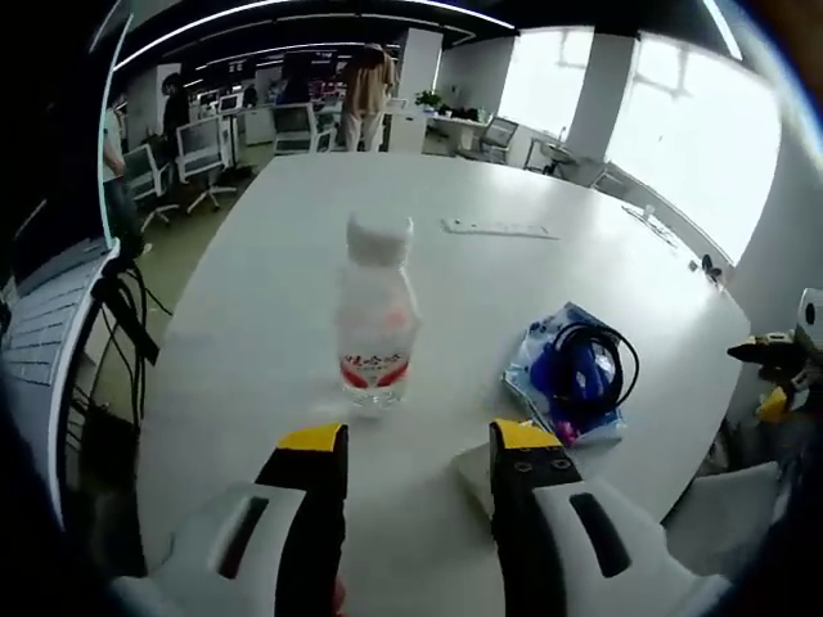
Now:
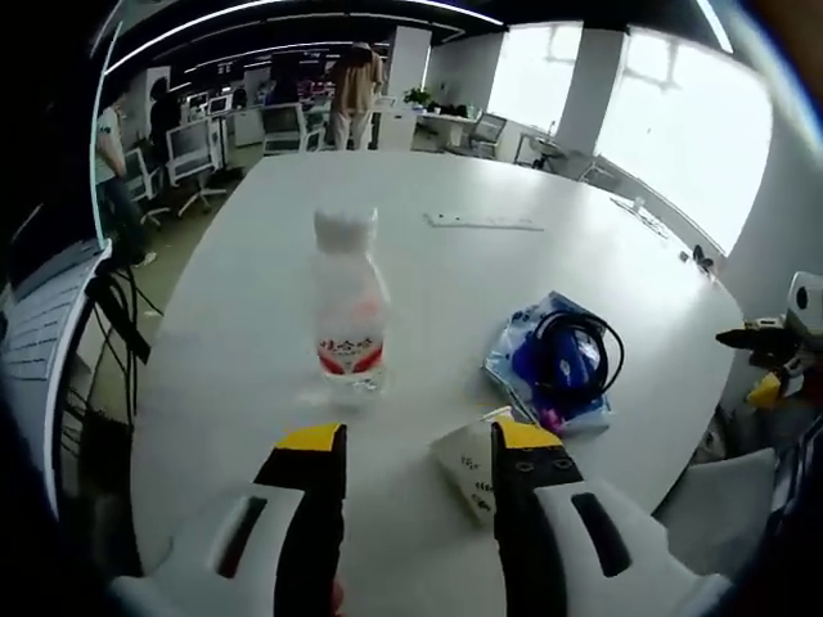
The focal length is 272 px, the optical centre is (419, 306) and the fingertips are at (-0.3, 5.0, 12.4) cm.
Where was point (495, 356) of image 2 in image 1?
[514, 369]
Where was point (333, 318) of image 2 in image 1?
[362, 327]
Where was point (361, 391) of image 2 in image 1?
[382, 403]
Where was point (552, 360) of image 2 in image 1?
[569, 372]
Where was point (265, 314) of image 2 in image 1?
[280, 318]
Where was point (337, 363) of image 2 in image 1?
[361, 377]
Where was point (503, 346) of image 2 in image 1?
[522, 358]
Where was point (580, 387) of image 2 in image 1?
[595, 399]
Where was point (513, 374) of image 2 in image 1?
[531, 387]
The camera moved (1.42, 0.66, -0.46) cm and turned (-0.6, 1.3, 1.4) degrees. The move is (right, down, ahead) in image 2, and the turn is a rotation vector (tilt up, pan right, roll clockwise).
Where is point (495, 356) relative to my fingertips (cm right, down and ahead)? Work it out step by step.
In image 1: (514, 369)
Lens distortion: too large to triangulate
Depth by eye ≈ 26.9 cm
Right of the camera ≈ 7.8 cm
Down from the camera ≈ 5.2 cm
Offset = (right, down, depth) - fingertips = (7.8, 5.2, 26.9) - (-0.3, 5.0, 12.4) = (8.1, 0.2, 14.5) cm
Between the fingers? no
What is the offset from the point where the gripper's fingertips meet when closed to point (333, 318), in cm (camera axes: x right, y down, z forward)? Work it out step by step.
In image 1: (362, 327)
Lens distortion: too large to triangulate
Depth by eye ≈ 14.7 cm
Right of the camera ≈ -4.8 cm
Down from the camera ≈ 0.7 cm
Offset = (right, down, depth) - fingertips = (-4.8, 0.7, 14.7) - (-0.3, 5.0, 12.4) = (-4.5, -4.3, 2.3) cm
Between the fingers? no
